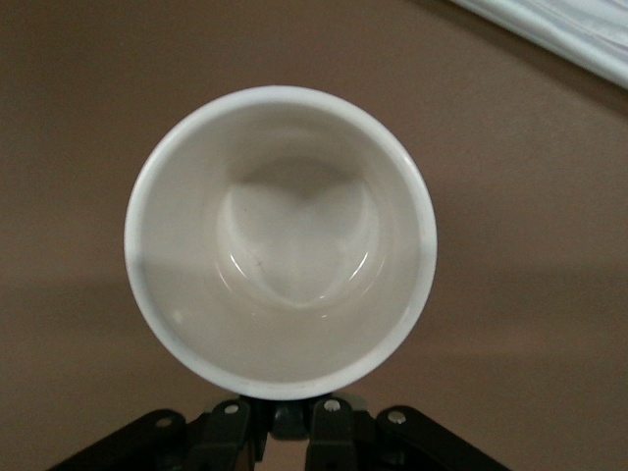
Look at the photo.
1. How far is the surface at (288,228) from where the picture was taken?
About 18.2 centimetres.
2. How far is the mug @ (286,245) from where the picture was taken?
About 18.2 centimetres.
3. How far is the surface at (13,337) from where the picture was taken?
About 22.7 centimetres.
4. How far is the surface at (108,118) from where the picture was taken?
About 21.2 centimetres.
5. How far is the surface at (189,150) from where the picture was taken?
About 12.9 centimetres.
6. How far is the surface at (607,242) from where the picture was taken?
About 20.1 centimetres.
